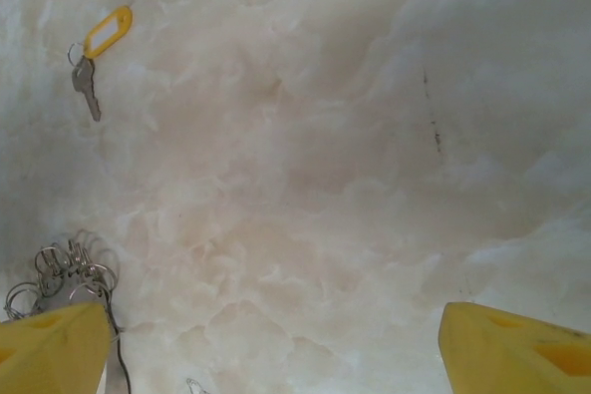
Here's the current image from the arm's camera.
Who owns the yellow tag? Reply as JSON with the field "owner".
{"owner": "can't tell from the photo"}
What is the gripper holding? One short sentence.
The gripper isn't holding anything between its fingers.
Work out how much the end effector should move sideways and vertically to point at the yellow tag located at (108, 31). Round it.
left by 11cm / up by 4cm
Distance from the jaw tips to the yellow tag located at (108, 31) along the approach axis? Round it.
22cm
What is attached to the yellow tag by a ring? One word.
Key
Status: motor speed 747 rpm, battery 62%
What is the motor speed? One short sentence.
The motor speed is 747 rpm.
